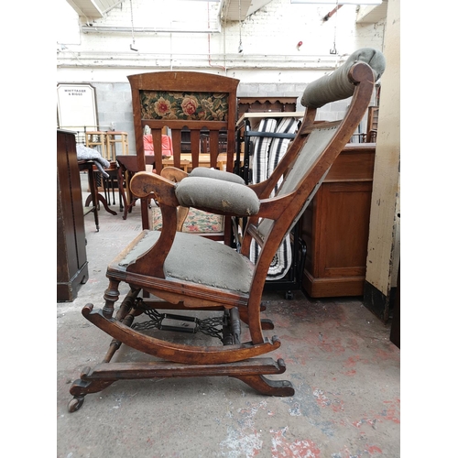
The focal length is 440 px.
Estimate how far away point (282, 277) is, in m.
2.123
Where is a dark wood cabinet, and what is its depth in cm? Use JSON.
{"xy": [70, 220], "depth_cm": 209.5}
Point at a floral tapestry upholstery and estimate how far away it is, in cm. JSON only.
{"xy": [183, 105], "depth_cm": 186.0}
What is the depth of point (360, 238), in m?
2.036
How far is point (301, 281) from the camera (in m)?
2.177
